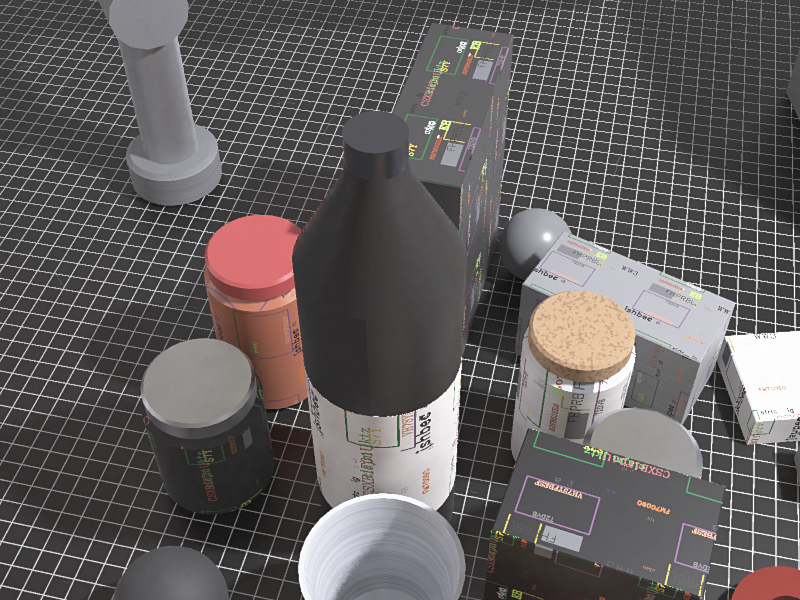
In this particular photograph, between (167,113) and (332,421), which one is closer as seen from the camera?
(332,421)

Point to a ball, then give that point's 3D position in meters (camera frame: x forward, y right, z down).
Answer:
(529, 239), at (0.806, 0.097, -0.045)

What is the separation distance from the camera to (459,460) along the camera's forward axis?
2.412ft

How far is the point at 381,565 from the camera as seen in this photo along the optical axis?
653mm

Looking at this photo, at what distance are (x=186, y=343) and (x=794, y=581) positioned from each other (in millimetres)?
400

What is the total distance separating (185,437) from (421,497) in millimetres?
145

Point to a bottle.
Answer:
(381, 325)

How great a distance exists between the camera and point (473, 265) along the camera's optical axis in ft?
2.48

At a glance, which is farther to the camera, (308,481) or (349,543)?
(308,481)

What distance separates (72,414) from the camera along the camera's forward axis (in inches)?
30.07

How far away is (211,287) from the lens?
693 mm

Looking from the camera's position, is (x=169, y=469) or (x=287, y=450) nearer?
(x=169, y=469)

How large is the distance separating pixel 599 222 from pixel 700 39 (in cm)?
29.1

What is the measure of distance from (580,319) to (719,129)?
405 millimetres

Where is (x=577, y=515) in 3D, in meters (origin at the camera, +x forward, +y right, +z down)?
(0.513, 0.084, 0.102)

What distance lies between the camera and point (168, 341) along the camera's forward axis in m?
0.81

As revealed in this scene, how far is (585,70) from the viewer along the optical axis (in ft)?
3.38

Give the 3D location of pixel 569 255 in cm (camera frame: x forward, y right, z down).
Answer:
(75.8, 11.9, -3.1)

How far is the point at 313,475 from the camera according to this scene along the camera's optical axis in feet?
2.39
